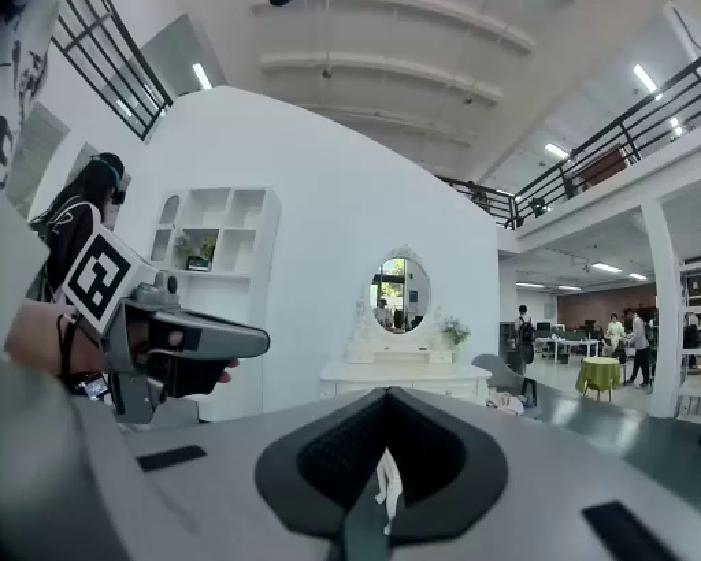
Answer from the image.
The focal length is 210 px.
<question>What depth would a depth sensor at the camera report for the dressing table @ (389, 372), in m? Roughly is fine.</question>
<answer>1.1 meters</answer>
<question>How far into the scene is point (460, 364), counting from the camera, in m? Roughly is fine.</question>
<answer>1.3 meters</answer>
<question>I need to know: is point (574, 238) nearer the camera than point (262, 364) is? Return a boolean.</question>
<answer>false</answer>
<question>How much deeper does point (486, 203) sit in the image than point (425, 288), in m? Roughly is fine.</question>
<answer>2.1 meters</answer>
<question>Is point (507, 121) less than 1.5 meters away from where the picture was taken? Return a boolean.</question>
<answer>false</answer>
